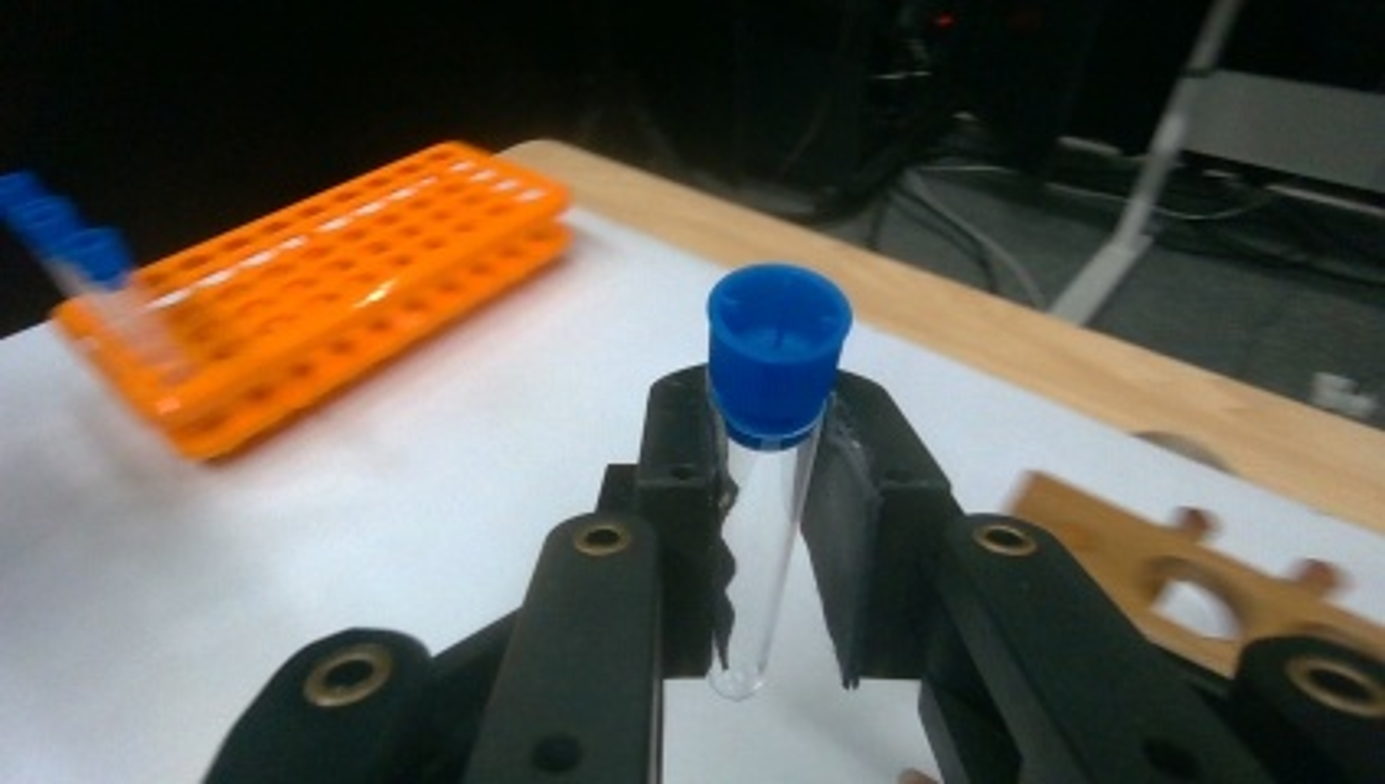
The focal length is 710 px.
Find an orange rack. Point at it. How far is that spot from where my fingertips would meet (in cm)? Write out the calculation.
Where the fingertips would meet: pixel (746, 445), depth ≈ 11.2 cm
Orange rack: pixel (295, 302), depth ≈ 34.4 cm
Forward = object depth − fingertip depth = 34.4 − 11.2 = 23.2 cm
Right of the fingertips ≈ -20.1 cm
Down from the fingertips ≈ -5.3 cm
Straight-line distance = √(forward² + right² + down²) = √(23.2² + (-20.1)² + (-5.3)²) = 31.2 cm
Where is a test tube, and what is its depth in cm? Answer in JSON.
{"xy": [775, 305], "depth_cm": 7.5}
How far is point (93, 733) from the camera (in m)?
0.241
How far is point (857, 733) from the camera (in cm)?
23.1
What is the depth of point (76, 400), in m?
0.368
